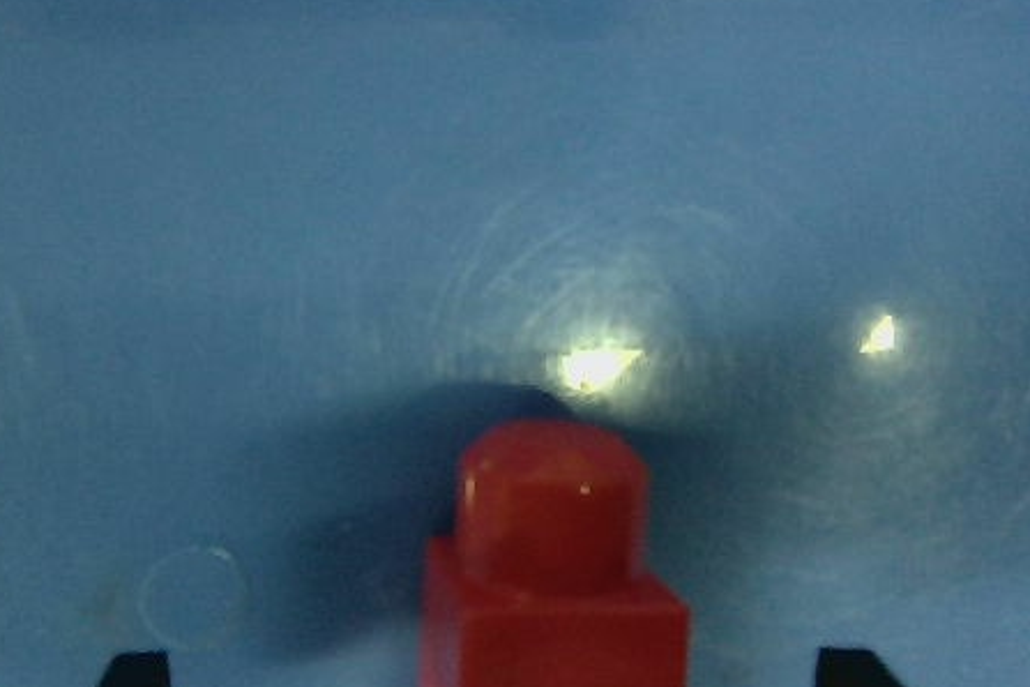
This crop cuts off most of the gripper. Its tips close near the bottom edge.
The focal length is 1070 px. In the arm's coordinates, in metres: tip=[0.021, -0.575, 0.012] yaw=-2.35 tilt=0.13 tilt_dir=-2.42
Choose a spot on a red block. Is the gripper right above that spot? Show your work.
Red block: at (551, 642)
Where the gripper would land: (498, 666)
Gap right in the image ≈ 0.004 m
Gap up in the image ≈ 0.011 m
Image right, in the arm's axes = (cos(yaw), sin(yaw)) = (cos(-2.35), sin(-2.35)) = (-0.703, -0.711)
Image up, in the arm's axes = (-sin(yaw), cos(yaw)) = (0.711, -0.703)
Move = gap right × image right + gap up × image up = 0.004 × (-0.703, -0.711) + 0.011 × (0.711, -0.703) = (0.005, -0.011) m
Target = tip + move = (0.021, -0.575) + (0.005, -0.011) = (0.026, -0.586) m
Distance to move = √(0.005² + (-0.011)²) = 0.012 m
Lined up (within 0.02 m)? 0.012 < 0.02, so yes
